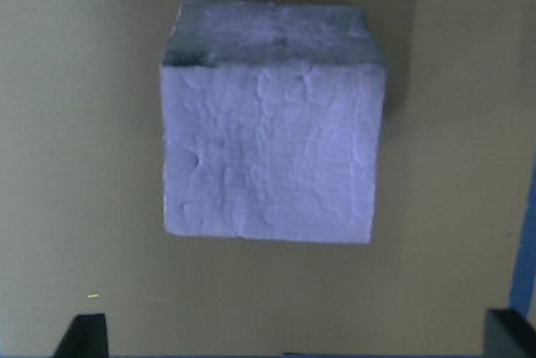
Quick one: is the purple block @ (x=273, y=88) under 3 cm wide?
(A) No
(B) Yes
A
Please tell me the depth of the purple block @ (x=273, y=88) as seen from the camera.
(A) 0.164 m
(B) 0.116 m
A
